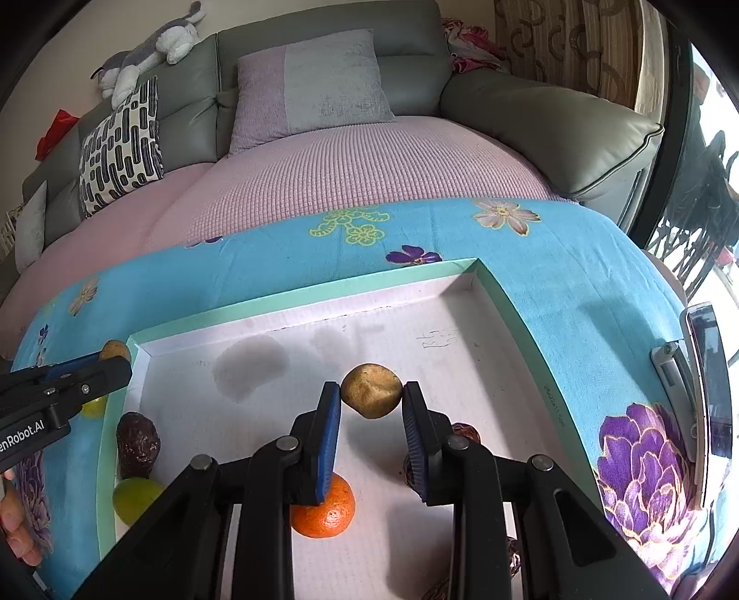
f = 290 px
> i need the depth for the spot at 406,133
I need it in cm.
roughly 46.9 centimeters
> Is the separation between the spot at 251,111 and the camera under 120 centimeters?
yes
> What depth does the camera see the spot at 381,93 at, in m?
roughly 0.523 meters
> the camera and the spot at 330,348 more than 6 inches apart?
yes
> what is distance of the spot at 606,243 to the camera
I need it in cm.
roughly 23.7 centimeters
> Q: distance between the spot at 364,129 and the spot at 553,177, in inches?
roughly 15.1 inches
